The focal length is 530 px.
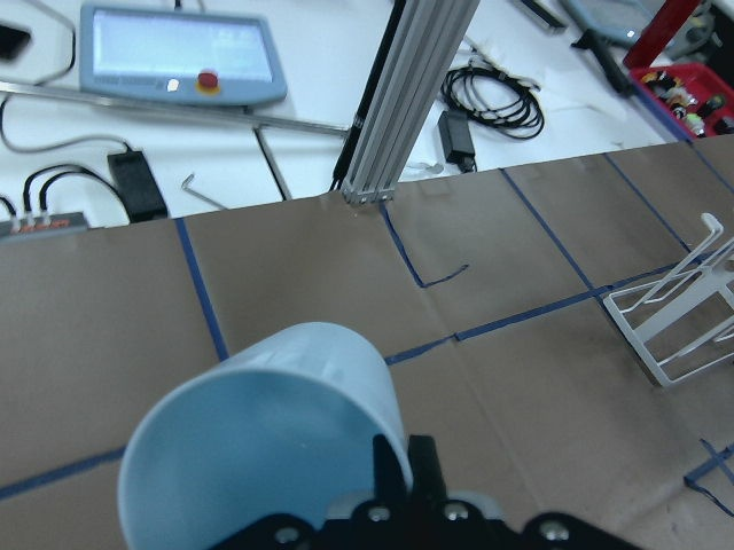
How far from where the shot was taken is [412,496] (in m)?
0.13

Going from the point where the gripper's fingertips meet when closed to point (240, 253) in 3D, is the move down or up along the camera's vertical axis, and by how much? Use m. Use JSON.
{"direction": "up", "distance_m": 0.084}

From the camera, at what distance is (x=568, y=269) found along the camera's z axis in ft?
2.40

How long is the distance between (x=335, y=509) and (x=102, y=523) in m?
0.38

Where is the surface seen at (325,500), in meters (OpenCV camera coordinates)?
(-0.017, 0.084, 0.201)

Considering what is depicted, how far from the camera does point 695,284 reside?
0.59 meters

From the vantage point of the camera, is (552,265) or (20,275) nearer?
(20,275)

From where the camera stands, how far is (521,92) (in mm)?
1093

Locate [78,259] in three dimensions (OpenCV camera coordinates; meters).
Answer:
(-0.294, -0.018, 0.537)

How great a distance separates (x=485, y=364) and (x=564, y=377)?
0.10 meters

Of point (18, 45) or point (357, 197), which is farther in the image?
point (18, 45)

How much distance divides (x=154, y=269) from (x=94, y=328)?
0.277 feet

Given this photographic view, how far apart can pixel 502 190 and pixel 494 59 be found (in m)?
0.51

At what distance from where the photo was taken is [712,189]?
0.96 meters

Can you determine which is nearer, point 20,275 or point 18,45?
point 20,275

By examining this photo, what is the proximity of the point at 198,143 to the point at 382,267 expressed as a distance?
1.142 feet

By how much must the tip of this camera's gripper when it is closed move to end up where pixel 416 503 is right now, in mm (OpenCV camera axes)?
(-2, -5, -38)

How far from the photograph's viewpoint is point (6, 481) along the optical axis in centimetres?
41.3

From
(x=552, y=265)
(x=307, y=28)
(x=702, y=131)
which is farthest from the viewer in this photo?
(x=702, y=131)

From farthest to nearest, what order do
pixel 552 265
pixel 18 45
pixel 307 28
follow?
pixel 307 28, pixel 18 45, pixel 552 265

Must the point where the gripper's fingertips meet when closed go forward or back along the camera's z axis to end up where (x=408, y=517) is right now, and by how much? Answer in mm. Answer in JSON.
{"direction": "back", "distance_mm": 44}

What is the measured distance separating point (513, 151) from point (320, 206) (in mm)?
483

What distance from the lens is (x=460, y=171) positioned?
35.62 inches

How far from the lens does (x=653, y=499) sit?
562 millimetres

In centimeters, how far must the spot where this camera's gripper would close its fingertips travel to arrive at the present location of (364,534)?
5.6

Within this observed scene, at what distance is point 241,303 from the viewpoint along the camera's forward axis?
0.56 meters

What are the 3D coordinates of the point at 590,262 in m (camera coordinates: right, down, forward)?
(0.312, -0.020, 0.754)
